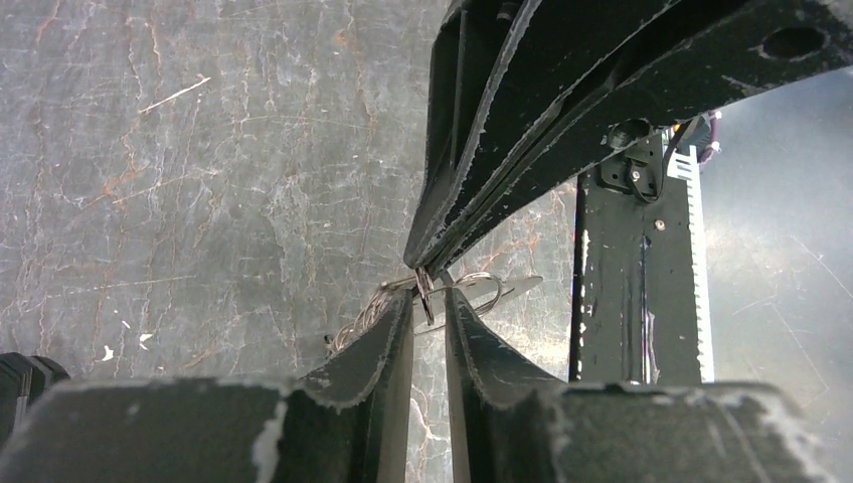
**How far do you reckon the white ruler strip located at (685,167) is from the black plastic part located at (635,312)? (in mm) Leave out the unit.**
182

